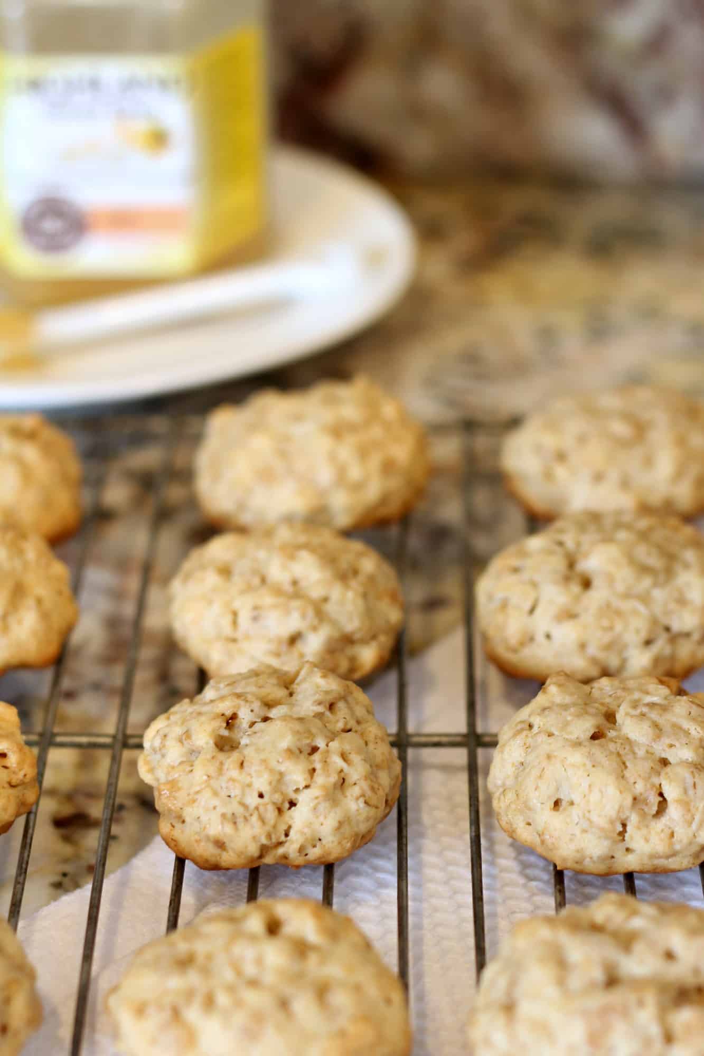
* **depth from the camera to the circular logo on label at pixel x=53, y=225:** 65.4 centimetres
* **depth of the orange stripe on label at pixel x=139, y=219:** 65.5 centimetres
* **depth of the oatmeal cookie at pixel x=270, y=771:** 47.9 centimetres
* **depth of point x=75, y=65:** 62.4 centimetres
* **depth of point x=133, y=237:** 65.7 centimetres
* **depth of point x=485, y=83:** 78.9 centimetres
